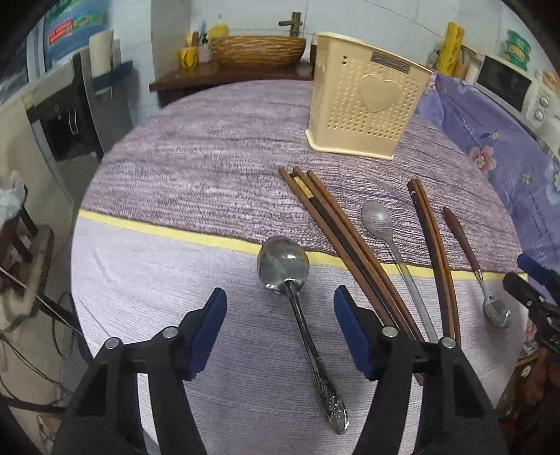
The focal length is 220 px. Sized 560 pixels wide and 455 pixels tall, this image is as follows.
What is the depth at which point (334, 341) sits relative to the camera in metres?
0.132

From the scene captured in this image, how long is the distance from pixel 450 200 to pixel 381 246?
0.184 m

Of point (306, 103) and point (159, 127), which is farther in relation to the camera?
point (306, 103)

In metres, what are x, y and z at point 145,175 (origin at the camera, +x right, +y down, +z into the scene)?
(-0.162, -0.072, 0.214)

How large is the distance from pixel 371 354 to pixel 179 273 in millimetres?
142

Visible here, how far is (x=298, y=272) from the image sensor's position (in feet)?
0.496

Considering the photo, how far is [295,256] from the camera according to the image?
15.7 centimetres

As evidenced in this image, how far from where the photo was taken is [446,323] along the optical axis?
0.450 feet

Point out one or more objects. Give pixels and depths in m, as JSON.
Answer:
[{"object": "steel spoon", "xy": [296, 307], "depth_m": 0.140}]

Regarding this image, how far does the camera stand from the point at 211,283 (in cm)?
15.0

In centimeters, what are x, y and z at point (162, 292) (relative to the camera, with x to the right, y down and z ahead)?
(-8.9, 4.4, 14.1)

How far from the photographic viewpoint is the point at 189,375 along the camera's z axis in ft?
0.199

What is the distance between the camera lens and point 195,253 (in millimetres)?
163

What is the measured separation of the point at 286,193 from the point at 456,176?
342 millimetres

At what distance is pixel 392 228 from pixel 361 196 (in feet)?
0.170

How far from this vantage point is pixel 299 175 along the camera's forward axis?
0.738 ft

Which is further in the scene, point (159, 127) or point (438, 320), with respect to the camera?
point (159, 127)

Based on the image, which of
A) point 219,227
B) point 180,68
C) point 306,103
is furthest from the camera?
point 180,68
